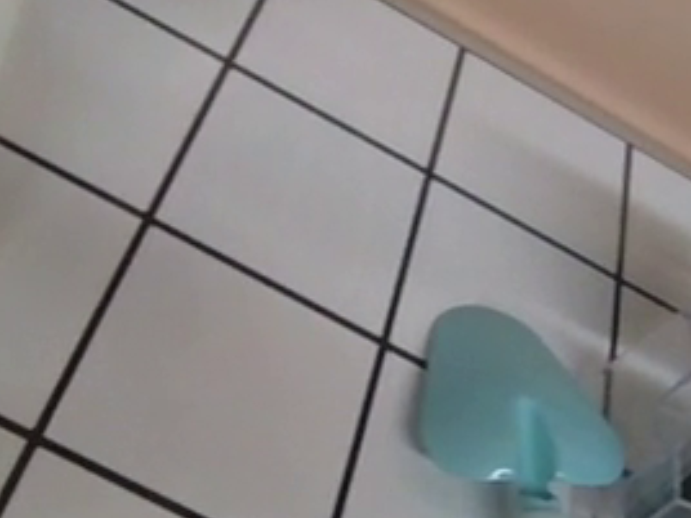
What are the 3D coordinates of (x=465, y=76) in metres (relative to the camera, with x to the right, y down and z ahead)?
(0.057, -0.089, 0.512)

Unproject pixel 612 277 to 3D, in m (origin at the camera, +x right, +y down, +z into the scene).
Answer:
(0.118, 0.009, 0.474)

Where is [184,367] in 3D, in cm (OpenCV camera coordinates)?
(-5.5, 3.6, 33.9)

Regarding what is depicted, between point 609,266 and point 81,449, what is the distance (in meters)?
0.270

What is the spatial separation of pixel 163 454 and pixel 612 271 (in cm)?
24.5

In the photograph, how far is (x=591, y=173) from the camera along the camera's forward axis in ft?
1.683

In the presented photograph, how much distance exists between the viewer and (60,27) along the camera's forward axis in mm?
404

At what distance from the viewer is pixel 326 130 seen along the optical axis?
44.1 cm

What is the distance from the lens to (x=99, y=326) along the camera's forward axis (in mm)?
332

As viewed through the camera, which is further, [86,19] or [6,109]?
[86,19]

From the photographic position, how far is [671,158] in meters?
0.553

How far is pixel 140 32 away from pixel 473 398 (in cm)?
20.2

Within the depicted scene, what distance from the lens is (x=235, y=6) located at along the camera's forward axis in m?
0.461

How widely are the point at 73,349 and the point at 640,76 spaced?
35.7cm

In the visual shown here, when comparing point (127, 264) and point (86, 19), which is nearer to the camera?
point (127, 264)

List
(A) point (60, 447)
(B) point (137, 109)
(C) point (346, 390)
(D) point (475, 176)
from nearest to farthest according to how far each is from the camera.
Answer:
(A) point (60, 447), (C) point (346, 390), (B) point (137, 109), (D) point (475, 176)

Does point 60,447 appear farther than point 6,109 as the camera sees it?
No

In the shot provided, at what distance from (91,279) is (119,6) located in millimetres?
143

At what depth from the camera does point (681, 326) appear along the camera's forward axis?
47.6 cm

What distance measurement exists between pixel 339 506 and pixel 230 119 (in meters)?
0.167

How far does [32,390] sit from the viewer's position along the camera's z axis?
307 mm

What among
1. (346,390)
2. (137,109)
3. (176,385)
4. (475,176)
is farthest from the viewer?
(475,176)

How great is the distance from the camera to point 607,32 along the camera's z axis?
544 millimetres
